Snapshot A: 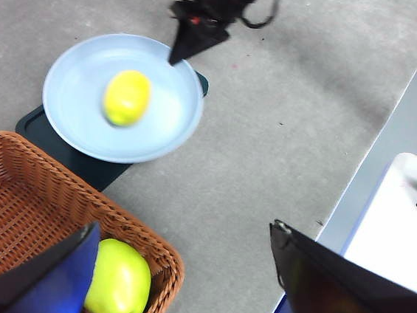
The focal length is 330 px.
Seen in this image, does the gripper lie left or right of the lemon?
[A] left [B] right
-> [B] right
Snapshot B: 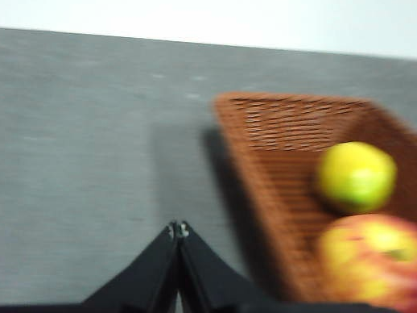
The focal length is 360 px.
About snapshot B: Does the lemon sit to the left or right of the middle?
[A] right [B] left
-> [A] right
